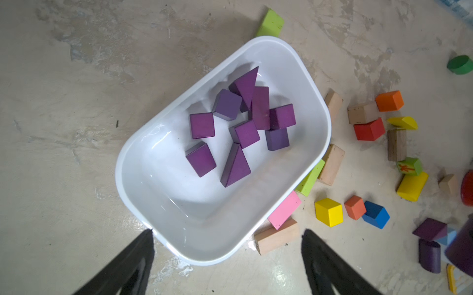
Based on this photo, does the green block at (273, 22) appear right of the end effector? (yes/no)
yes
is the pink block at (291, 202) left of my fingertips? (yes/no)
no
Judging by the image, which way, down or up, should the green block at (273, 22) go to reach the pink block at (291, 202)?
down
